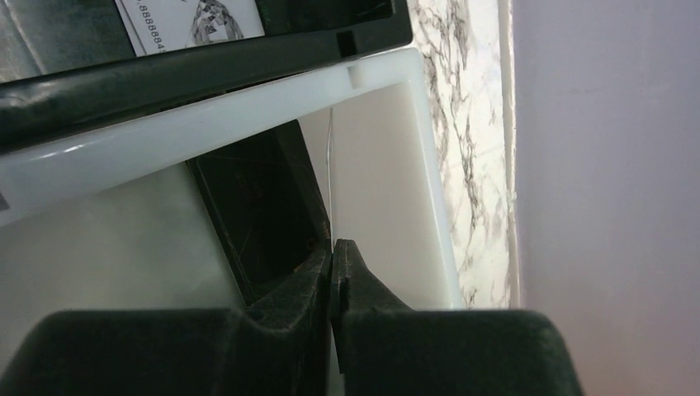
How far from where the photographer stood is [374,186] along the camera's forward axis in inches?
6.00

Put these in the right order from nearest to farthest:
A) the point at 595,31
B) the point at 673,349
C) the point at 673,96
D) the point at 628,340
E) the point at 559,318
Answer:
the point at 673,96 → the point at 595,31 → the point at 673,349 → the point at 628,340 → the point at 559,318

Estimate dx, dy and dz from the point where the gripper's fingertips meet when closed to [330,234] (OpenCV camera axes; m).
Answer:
(-0.004, -0.001, 0.030)

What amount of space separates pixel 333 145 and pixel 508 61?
292mm

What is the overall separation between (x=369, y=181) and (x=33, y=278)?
124mm

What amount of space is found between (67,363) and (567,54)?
0.41 m

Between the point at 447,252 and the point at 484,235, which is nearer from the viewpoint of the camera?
the point at 447,252

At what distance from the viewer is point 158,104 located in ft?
0.24

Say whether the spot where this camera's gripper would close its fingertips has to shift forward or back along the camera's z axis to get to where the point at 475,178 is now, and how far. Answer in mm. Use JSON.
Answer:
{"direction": "forward", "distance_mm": 180}

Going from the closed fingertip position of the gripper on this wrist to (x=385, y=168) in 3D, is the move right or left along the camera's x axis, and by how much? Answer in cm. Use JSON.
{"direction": "right", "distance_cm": 2.0}

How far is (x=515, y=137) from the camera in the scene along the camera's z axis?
39.1cm

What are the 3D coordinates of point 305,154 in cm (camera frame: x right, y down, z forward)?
(-2.2, -2.1, 16.7)

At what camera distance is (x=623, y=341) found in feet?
1.20

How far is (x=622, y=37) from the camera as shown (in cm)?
30.4

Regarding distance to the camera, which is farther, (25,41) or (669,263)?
(669,263)

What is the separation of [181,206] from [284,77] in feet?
0.28

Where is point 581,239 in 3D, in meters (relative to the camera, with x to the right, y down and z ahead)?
(0.240, 0.041, 0.373)

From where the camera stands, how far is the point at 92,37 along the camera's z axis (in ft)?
0.40

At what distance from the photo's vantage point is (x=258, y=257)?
16.5 centimetres

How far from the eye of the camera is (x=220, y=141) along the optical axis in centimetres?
8.1

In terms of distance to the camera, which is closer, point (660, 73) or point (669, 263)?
point (660, 73)

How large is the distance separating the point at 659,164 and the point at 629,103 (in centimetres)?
5.9

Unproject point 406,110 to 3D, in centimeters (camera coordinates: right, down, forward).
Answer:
(1.9, -3.2, 13.0)

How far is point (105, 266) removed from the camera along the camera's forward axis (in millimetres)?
131

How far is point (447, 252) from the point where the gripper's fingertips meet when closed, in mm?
47

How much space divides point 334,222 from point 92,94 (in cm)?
12.3

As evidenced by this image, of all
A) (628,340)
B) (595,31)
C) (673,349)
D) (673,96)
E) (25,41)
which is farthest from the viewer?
(628,340)
